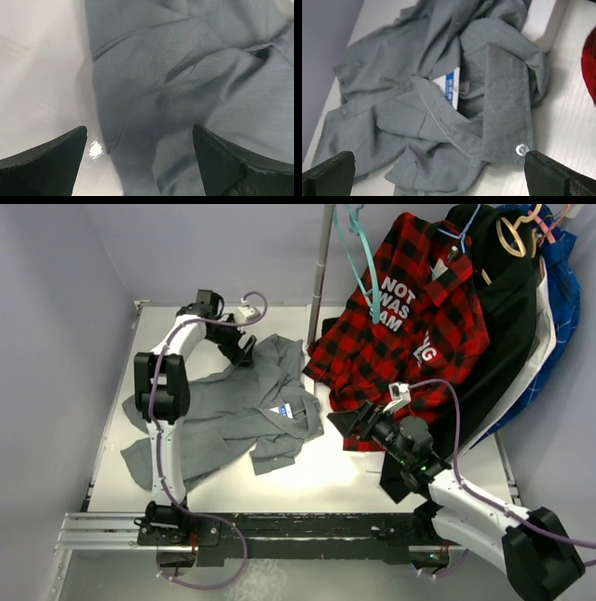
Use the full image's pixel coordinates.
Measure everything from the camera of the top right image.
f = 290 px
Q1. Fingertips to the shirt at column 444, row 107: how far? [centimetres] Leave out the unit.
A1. 17.2

